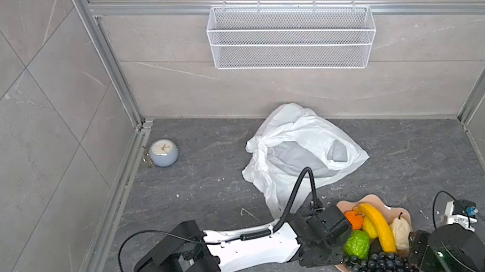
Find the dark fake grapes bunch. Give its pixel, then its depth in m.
(393, 268), 0.791 m
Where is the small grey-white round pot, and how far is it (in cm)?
(163, 152), 108.1 cm
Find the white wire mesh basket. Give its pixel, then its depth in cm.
(348, 41), 89.6 cm
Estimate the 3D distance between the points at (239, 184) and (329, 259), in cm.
39.8
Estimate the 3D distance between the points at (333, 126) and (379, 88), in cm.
25.5
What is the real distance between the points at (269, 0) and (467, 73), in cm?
68.8
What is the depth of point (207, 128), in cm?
120.6
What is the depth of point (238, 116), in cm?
123.9
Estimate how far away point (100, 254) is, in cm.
93.5
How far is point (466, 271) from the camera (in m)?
0.47
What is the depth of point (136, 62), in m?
1.09
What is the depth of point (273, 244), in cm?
56.2
